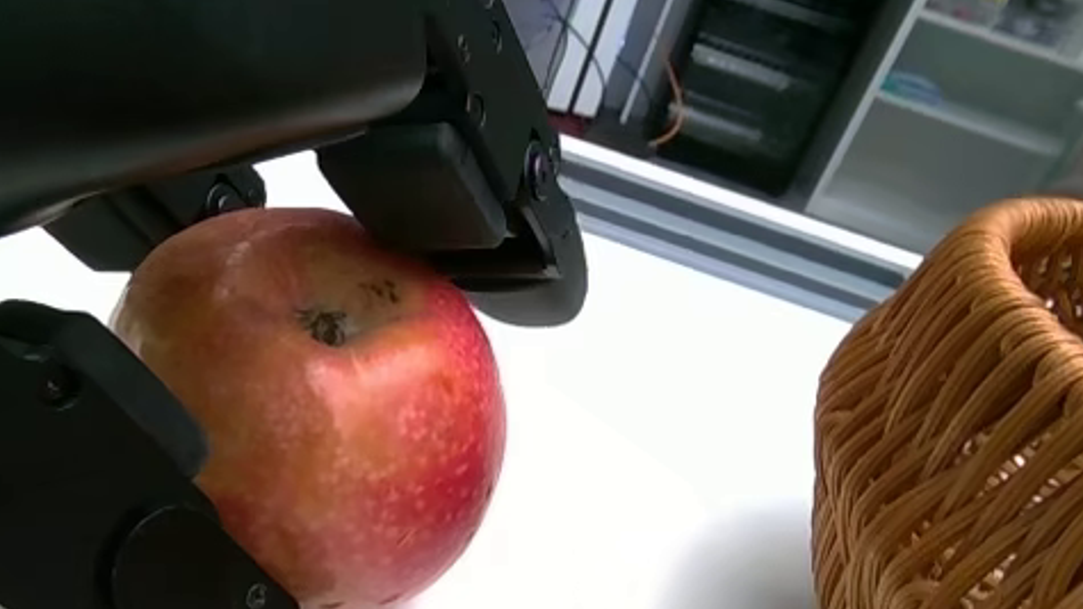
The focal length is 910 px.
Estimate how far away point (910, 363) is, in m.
0.144
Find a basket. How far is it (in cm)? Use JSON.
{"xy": [972, 516], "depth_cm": 12.3}
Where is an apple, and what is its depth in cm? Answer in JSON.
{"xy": [334, 366], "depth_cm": 12.6}
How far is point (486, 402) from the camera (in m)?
0.144
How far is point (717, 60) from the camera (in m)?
3.128
